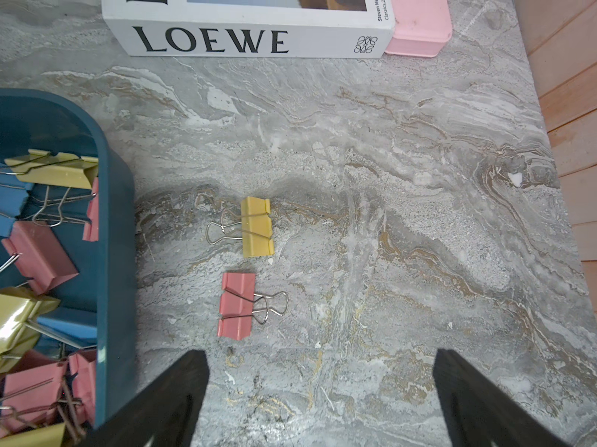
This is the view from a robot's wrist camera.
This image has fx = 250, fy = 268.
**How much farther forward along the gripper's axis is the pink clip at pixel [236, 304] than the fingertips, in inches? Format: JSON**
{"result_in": 4}

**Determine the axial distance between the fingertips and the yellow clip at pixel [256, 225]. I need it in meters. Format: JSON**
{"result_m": 0.14}

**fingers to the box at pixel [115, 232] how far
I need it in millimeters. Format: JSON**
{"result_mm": 177}

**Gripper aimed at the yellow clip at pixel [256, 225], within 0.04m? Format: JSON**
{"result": false}

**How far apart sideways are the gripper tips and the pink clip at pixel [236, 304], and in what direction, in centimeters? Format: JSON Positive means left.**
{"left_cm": 8}

